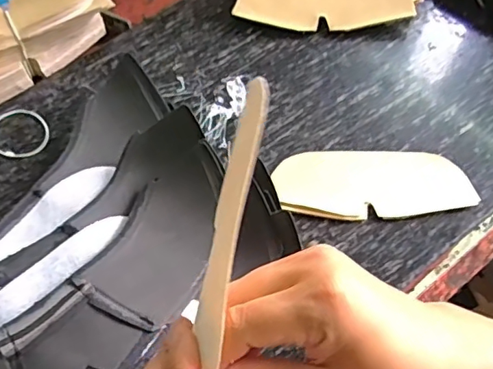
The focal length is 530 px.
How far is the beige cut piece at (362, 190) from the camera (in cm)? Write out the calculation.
Edges: (273, 185), (474, 186)
Actual span: about 16.7 cm
Span in the image = sqrt((474 - 273)^2 + (186 - 185)^2) = 201 px
Distance from the camera = focal length * actual span / span in the image = 530 * 16.7 / 201 = 44.0 cm
